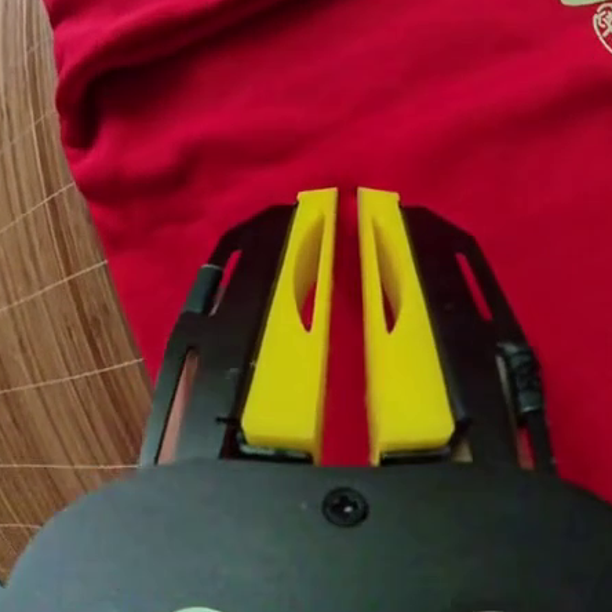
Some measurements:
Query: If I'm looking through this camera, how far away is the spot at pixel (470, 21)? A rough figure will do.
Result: 13cm.
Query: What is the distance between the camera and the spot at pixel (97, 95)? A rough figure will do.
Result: 18cm.
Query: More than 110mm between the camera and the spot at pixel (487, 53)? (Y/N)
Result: Y.
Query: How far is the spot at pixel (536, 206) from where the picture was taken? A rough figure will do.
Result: 15cm.
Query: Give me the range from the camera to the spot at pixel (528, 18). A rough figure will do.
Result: 13cm.
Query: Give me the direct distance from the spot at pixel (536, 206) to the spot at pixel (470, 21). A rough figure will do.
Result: 9cm.
